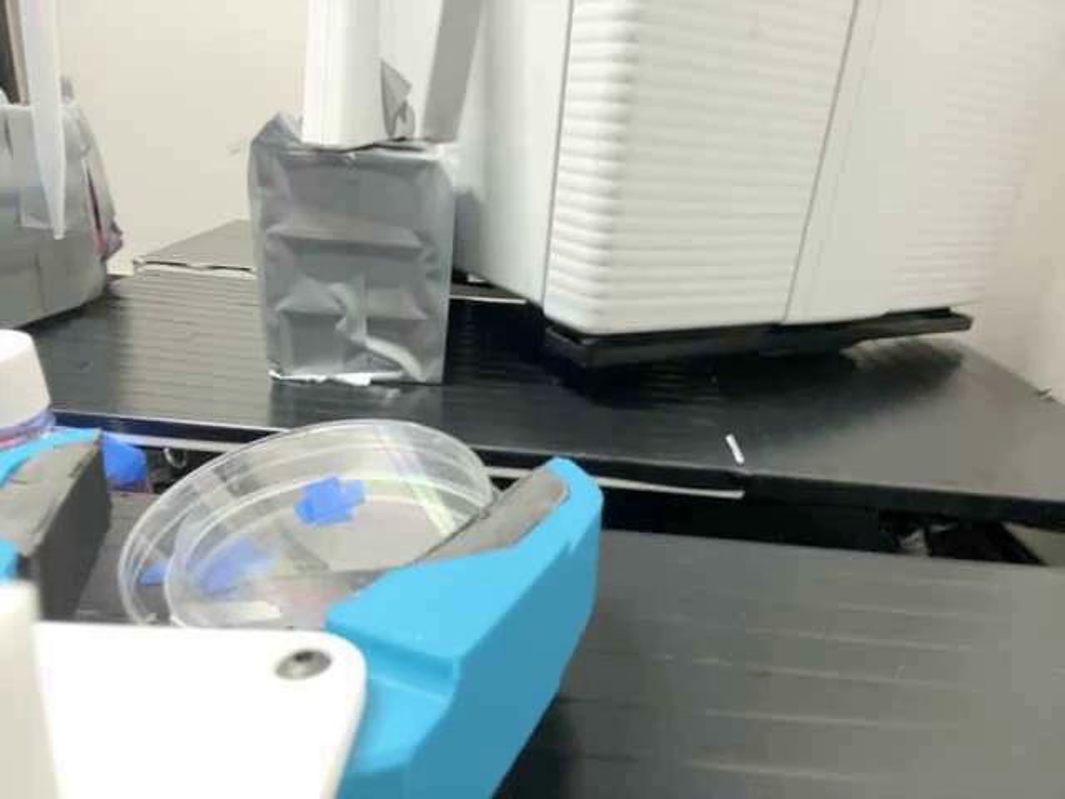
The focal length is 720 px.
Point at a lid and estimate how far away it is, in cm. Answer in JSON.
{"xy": [24, 390], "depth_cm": 26.3}
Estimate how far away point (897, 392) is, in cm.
40.8
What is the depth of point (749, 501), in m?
0.308
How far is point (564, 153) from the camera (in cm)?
33.2
